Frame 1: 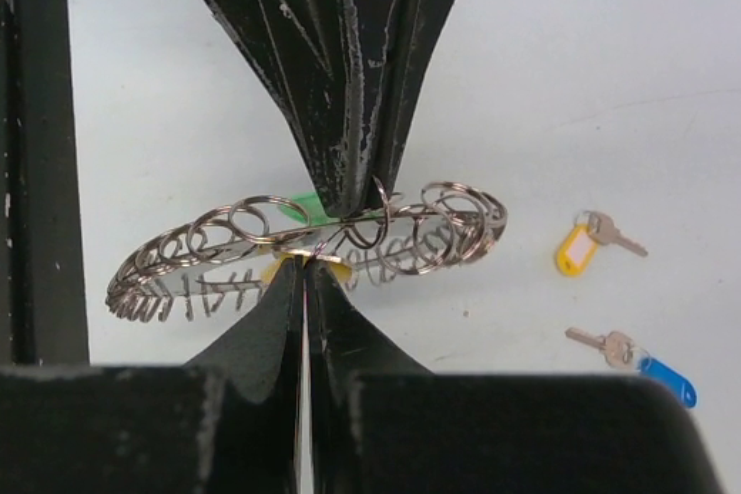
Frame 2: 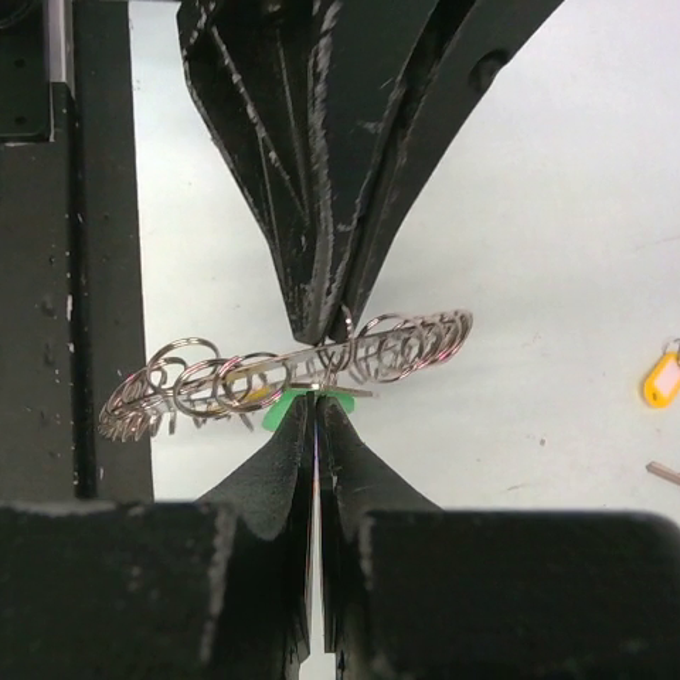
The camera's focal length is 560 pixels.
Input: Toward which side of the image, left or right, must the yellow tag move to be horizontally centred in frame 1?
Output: Left.
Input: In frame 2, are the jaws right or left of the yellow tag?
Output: Left.
